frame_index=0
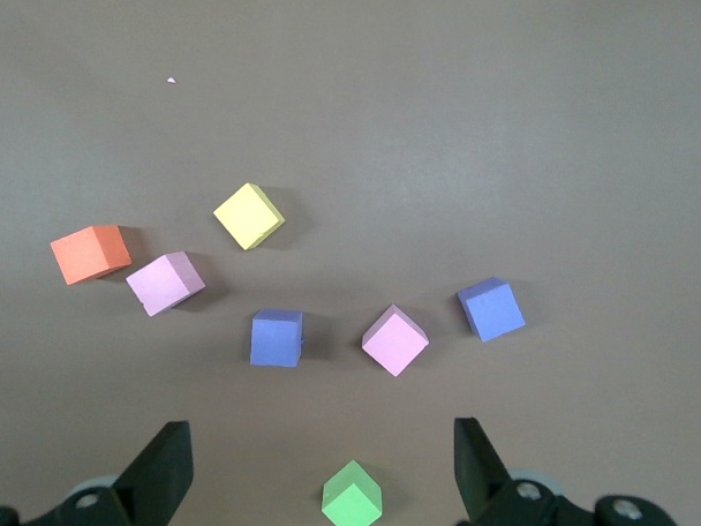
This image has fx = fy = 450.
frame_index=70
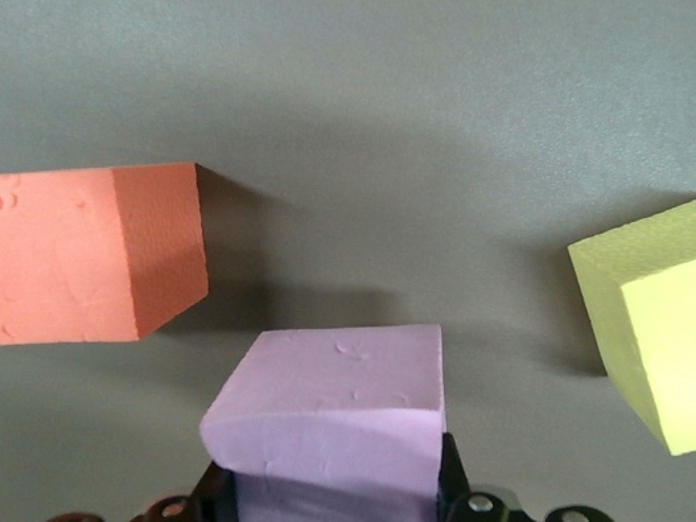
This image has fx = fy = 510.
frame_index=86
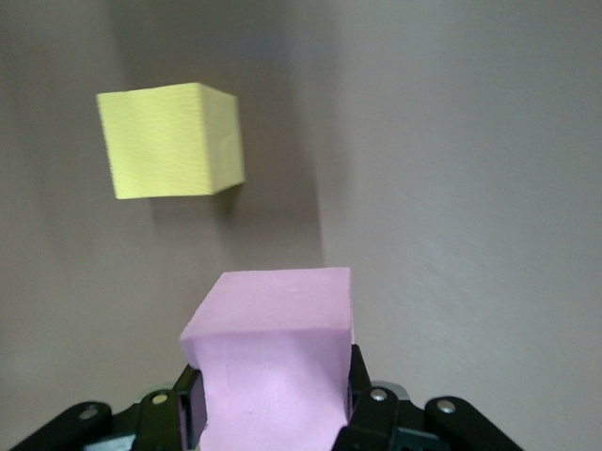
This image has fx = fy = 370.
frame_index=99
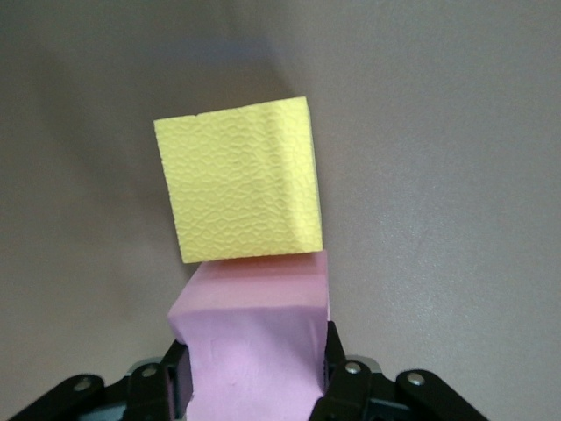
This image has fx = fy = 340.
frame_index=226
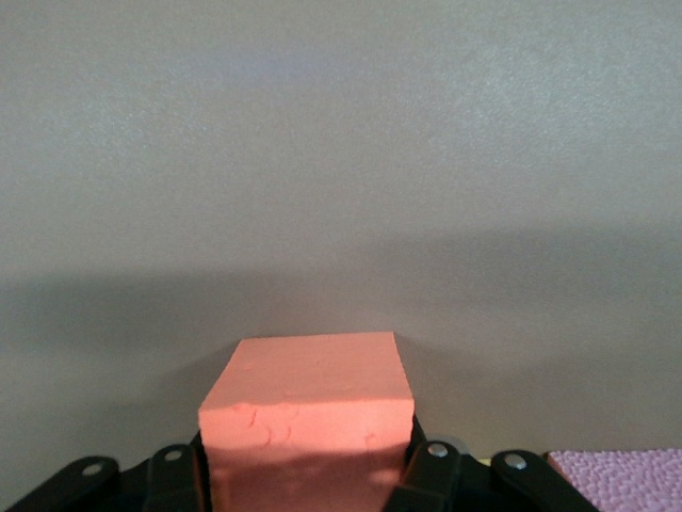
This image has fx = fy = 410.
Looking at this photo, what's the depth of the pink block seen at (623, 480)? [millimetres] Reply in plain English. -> Approximately 163 mm.
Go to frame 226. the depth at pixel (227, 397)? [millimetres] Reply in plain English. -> Depth: 121 mm.
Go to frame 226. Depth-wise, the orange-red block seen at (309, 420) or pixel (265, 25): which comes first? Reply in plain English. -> The orange-red block seen at (309, 420) is nearer the lens.
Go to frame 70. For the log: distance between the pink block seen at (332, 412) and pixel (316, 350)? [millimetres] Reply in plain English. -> Just about 36 mm.
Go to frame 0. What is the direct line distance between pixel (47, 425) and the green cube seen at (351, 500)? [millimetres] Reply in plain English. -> Just about 468 mm.
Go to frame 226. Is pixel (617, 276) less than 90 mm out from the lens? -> no
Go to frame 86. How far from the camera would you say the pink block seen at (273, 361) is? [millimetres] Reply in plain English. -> Maybe 128 mm.
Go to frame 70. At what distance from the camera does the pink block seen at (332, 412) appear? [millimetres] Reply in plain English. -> About 126 mm from the camera.
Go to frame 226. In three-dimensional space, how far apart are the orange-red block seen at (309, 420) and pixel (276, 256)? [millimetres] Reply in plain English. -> That's roughly 71 mm.
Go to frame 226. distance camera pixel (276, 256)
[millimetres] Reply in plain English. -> Looks like 166 mm.
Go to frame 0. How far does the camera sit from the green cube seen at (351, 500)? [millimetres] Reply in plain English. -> I'd say 591 mm.
